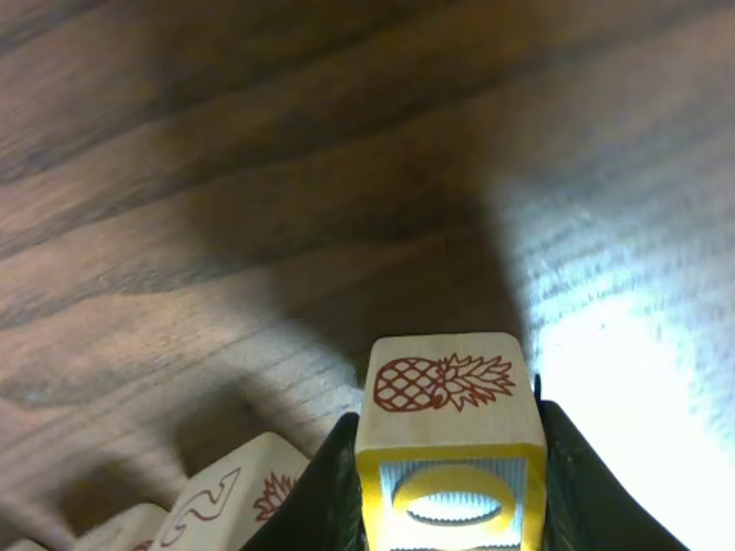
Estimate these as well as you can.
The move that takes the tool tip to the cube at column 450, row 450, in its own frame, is 2 millimetres right, 15 millimetres up and 14 millimetres back.
